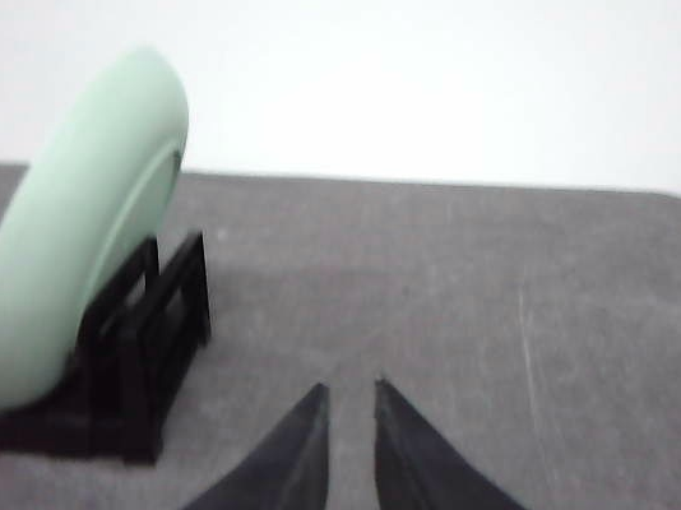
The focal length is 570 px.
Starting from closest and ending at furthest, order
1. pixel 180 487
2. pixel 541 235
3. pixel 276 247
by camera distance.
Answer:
pixel 180 487
pixel 276 247
pixel 541 235

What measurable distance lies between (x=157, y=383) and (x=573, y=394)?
24.8cm

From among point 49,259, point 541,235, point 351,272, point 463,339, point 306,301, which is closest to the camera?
point 49,259

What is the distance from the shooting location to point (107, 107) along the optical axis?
9.50 inches

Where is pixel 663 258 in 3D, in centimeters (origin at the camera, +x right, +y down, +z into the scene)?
(30.8, 0.3, 54.7)

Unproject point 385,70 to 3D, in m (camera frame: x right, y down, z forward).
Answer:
(0.053, -0.216, 0.679)

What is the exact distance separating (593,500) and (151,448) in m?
0.223

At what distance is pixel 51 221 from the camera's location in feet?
0.732

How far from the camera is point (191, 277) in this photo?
0.361m

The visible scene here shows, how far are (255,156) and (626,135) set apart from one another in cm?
45.6

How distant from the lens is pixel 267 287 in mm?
468

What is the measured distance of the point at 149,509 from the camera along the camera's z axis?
0.272m

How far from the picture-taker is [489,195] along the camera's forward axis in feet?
2.269

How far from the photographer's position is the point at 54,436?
11.61 inches

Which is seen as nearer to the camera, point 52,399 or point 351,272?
point 52,399

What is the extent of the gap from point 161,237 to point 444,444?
0.491 m

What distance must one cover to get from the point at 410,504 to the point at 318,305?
36.4 cm

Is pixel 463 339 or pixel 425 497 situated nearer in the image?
pixel 425 497

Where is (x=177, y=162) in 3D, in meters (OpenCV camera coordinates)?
(-0.093, -0.053, 0.332)

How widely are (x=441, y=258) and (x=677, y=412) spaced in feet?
0.767

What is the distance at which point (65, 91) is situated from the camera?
69.7 centimetres

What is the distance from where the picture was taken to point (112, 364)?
11.76 inches
